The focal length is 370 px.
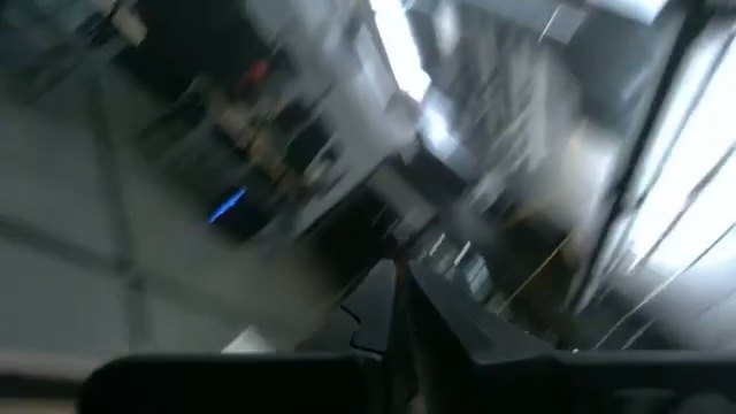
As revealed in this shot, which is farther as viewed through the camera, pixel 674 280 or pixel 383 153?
pixel 383 153

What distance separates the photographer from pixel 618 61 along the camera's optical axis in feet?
8.63

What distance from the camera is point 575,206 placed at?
3.58 m

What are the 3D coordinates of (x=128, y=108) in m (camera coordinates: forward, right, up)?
(3.842, -2.523, 1.061)

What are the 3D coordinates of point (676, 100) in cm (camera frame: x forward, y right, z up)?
(244.4, 203.6, 73.0)

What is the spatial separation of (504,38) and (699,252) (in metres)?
2.38

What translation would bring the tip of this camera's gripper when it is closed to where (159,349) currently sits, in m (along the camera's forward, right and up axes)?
(1.785, -1.094, -0.693)

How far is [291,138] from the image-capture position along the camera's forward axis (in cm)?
404.0

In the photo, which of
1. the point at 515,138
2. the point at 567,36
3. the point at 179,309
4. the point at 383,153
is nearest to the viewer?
the point at 179,309

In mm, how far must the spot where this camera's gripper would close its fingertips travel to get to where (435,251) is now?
4269

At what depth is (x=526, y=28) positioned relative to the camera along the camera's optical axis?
2892mm

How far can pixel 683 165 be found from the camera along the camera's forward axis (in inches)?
105.20

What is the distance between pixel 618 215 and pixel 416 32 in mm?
2465

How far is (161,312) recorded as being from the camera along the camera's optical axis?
2130 mm

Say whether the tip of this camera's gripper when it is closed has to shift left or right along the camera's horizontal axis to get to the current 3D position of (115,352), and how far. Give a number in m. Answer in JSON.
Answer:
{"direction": "left", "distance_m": 1.151}

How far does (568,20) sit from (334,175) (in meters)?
2.71

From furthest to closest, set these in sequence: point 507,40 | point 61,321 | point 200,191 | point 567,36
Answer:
point 200,191 → point 507,40 → point 567,36 → point 61,321

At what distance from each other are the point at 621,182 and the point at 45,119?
14.293ft

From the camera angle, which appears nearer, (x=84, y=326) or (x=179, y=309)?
(x=84, y=326)

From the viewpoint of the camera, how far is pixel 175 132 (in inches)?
143.77

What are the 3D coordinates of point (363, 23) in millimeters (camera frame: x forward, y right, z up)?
(3760, -65, 1896)

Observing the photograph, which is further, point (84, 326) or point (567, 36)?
point (567, 36)

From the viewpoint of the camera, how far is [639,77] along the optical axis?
2.61 m

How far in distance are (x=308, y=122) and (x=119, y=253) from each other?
2349 millimetres

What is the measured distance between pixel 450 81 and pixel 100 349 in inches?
130.76

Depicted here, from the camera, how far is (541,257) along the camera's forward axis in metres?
3.97

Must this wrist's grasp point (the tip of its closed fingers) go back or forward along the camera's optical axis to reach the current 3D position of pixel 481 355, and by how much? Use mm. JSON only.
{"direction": "back", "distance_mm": 53}
